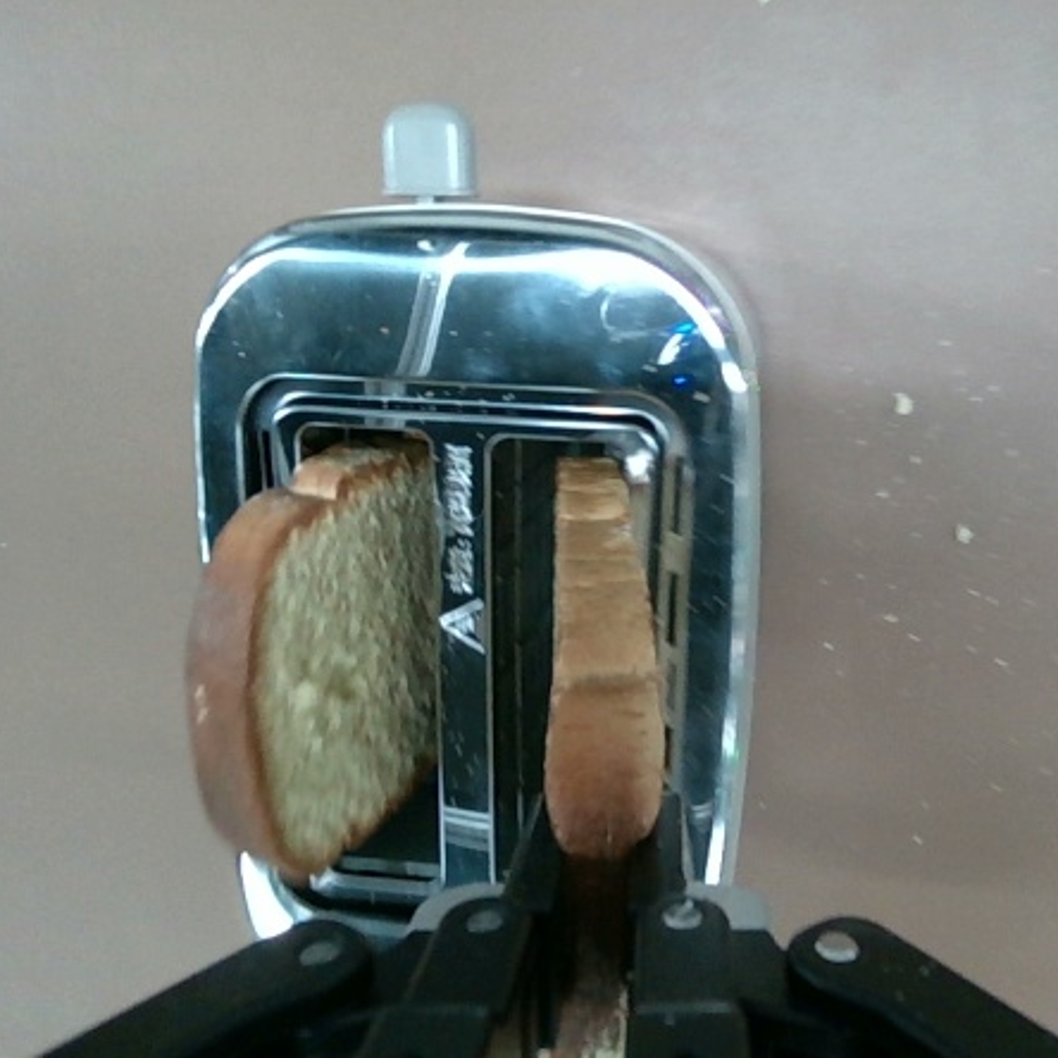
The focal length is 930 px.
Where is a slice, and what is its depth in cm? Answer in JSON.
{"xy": [313, 627], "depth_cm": 22.9}
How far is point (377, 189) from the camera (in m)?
0.407
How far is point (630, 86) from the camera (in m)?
0.388
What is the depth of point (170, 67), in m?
0.404
